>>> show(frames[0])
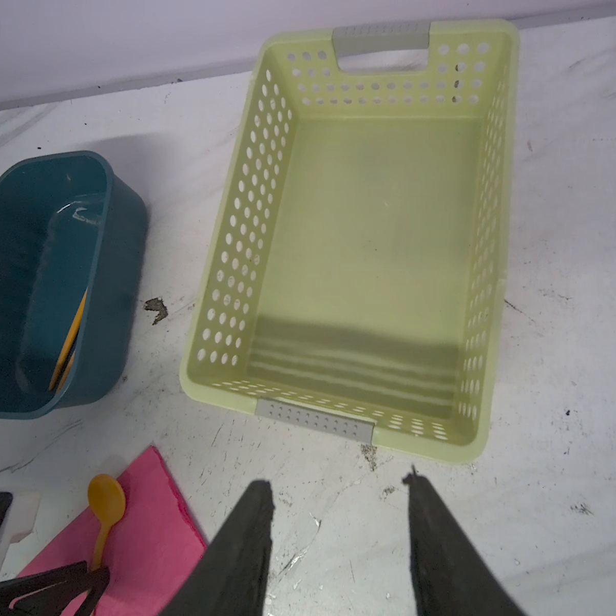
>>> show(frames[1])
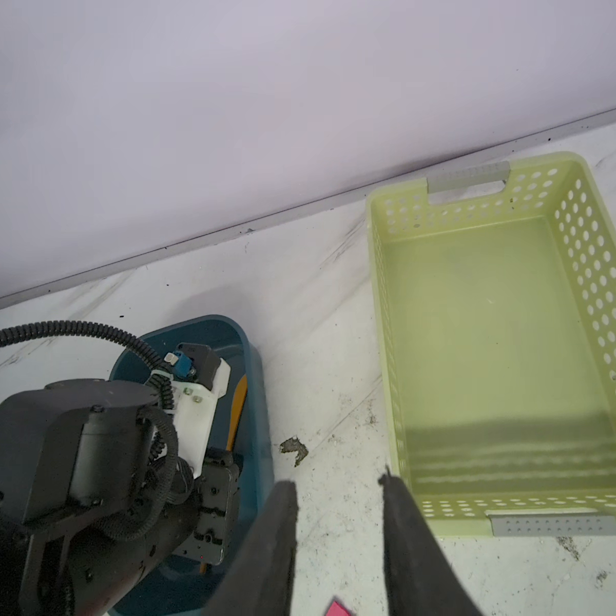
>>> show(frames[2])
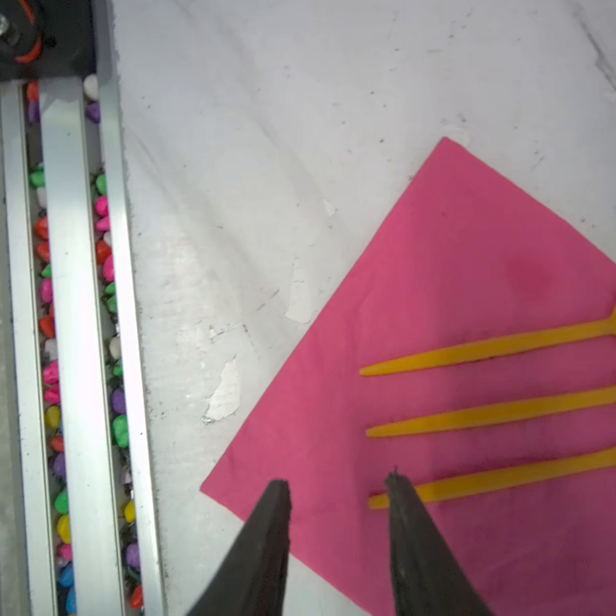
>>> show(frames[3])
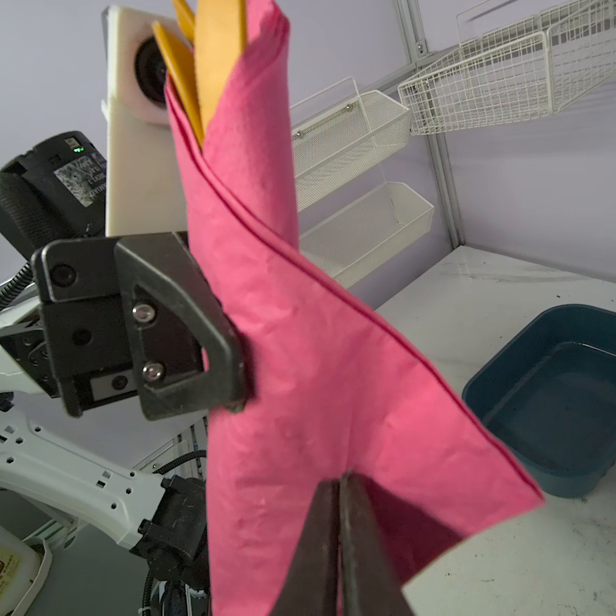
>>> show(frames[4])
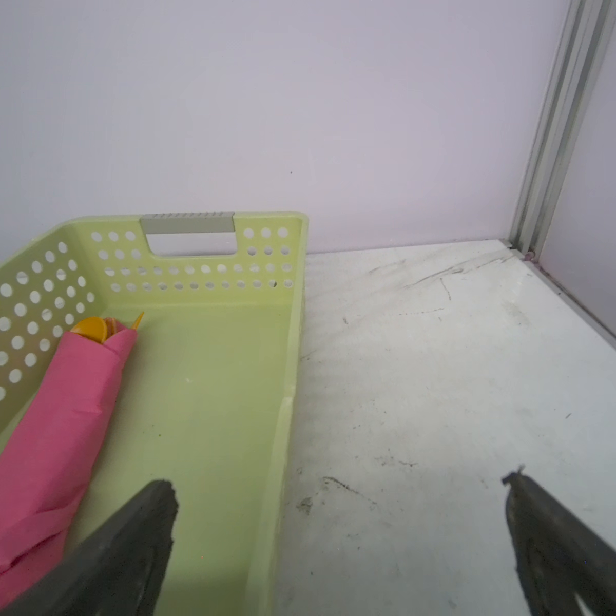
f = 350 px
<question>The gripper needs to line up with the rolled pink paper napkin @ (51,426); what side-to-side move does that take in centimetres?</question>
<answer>Looks like 16.1 cm to the left.</answer>
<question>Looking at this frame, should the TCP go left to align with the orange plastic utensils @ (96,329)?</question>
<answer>Yes</answer>
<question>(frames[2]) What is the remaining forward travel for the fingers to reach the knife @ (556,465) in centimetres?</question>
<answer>It's 5.4 cm.</answer>
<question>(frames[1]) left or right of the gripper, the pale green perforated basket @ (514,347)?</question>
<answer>Confirmed: right.</answer>
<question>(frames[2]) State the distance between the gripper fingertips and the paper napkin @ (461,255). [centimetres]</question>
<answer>Estimated at 12.8 cm.</answer>
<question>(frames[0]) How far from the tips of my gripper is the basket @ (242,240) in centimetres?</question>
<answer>About 24.2 cm from the basket @ (242,240).</answer>
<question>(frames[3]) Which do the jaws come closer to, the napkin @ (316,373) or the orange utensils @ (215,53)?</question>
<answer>The closer one is the napkin.</answer>
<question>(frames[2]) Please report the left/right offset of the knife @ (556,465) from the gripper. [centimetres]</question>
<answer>Approximately 11.0 cm to the right.</answer>
